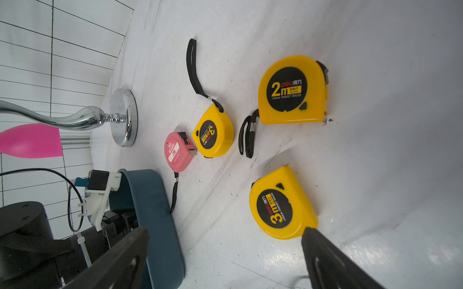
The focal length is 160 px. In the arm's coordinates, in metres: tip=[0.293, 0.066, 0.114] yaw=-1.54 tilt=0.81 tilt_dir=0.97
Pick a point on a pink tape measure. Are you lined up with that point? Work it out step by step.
Pink tape measure: at (180, 152)
Where the gripper would land, going straight down: (278, 201)
Error right in the image ≈ -0.164 m
Error up in the image ≈ 0.036 m
Image right, in the arm's axes = (cos(yaw), sin(yaw)) = (cos(-1.54), sin(-1.54)) = (0.031, -1.000)
Image up, in the arm's axes = (-sin(yaw), cos(yaw)) = (1.000, 0.031)
Move = error right * image right + error up * image up = -0.164 * (0.031, -1.000) + 0.036 * (1.000, 0.031) = (0.031, 0.165) m
Target = tip + move = (0.293, 0.066) + (0.031, 0.165) = (0.324, 0.231) m
Length of the move = sqrt(0.031^2 + 0.165^2) = 0.168 m
Lined up (within 0.02 m)? 0.168 >= 0.02, so no
